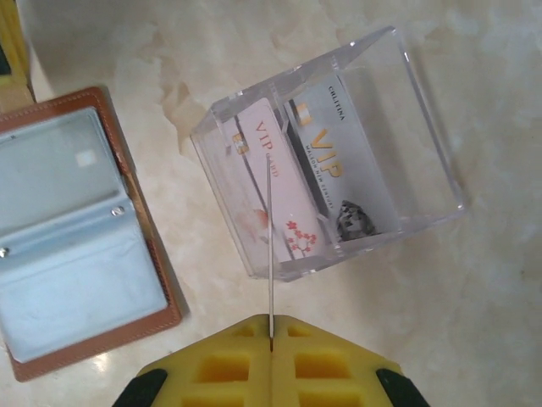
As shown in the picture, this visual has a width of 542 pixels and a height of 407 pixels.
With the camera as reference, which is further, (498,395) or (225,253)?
(498,395)

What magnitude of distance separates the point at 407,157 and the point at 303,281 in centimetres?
11.3

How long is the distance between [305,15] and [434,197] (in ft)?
0.51

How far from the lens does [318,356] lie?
0.231 ft

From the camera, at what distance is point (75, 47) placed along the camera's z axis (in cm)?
20.8

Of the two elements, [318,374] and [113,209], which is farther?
[113,209]

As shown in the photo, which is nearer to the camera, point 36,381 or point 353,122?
point 353,122

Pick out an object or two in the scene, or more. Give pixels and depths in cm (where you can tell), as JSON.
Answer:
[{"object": "pink card", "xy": [293, 230], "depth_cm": 18.4}, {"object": "clear stand", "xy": [415, 119]}, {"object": "worktop", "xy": [474, 322], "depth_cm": 24.1}, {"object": "grey card", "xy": [339, 170], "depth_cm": 17.7}]

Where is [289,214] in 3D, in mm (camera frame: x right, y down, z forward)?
(10, 4, 184)

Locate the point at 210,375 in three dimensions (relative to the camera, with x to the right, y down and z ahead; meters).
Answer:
(-0.013, 0.036, 0.071)

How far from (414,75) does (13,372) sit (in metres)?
0.33

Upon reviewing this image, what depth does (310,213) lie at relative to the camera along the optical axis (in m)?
0.18

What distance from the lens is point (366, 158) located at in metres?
0.17

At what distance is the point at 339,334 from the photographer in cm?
23.1

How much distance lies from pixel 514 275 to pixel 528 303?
0.079 ft

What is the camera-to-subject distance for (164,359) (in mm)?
67

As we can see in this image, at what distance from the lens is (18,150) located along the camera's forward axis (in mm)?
197

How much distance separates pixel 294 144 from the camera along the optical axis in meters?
0.19
